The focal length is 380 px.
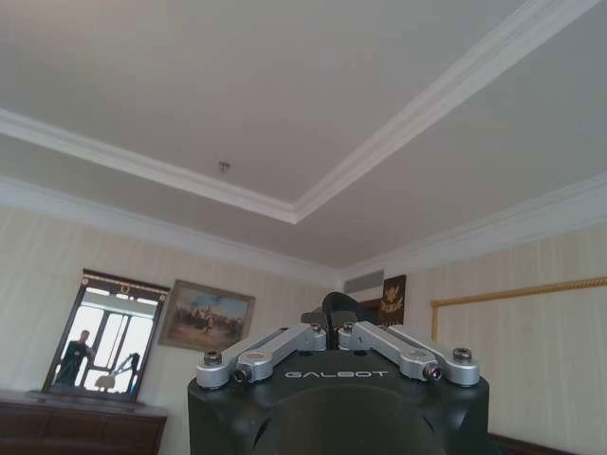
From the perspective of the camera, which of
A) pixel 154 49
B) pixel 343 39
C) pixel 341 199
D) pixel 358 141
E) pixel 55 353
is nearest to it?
pixel 343 39

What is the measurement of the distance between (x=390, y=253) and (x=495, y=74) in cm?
213.2

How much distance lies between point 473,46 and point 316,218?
1.686 meters

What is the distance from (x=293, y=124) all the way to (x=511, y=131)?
41.82 inches

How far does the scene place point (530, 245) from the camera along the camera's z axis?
7.045 ft

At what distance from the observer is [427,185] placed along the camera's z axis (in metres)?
2.191

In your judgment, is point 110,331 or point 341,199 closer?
point 341,199

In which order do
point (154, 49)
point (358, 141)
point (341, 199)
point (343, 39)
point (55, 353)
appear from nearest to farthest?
point (343, 39) < point (154, 49) < point (358, 141) < point (341, 199) < point (55, 353)

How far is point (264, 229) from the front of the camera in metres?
3.337

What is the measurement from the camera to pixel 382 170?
6.911 feet

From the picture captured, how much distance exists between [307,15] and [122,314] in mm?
2825

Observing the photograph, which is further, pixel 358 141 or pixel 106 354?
pixel 106 354

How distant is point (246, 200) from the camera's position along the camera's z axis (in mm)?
2920

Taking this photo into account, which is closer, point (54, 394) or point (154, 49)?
point (154, 49)

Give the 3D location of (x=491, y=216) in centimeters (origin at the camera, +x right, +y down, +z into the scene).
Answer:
(121.0, -9.9, 240.1)

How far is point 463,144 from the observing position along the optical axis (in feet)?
5.871

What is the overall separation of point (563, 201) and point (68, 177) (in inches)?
132.30

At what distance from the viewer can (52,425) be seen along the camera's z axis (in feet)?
8.092

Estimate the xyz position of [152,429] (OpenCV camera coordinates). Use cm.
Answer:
(-110.1, 143.8, 269.6)

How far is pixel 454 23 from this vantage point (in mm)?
1344

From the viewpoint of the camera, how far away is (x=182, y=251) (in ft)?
11.717

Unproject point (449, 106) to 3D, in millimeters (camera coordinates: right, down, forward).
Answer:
(612, -530, 1573)

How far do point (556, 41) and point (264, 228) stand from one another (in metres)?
2.482
